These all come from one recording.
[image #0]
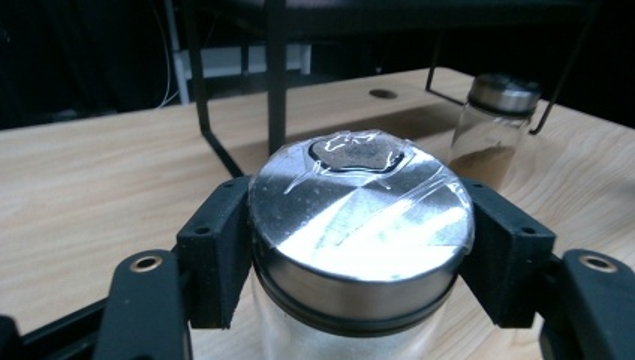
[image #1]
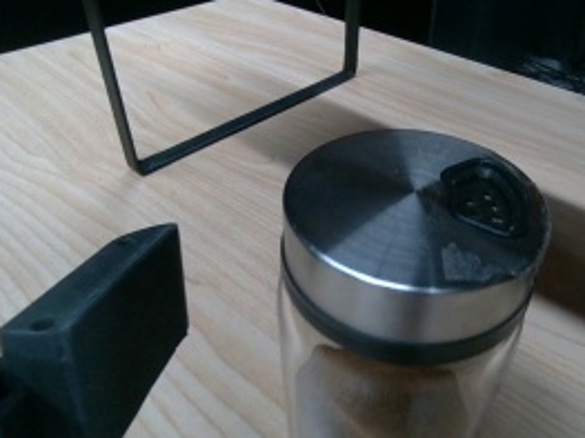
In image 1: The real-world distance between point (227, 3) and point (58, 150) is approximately 25.3 cm.
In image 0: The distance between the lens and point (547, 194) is 25.8 cm.
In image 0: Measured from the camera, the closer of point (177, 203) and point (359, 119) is point (177, 203).
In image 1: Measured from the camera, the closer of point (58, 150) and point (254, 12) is point (58, 150).
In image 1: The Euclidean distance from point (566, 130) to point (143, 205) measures 22.0 cm.
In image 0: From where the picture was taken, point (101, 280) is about 16.9 cm away.
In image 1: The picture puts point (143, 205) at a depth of 21.3 cm.
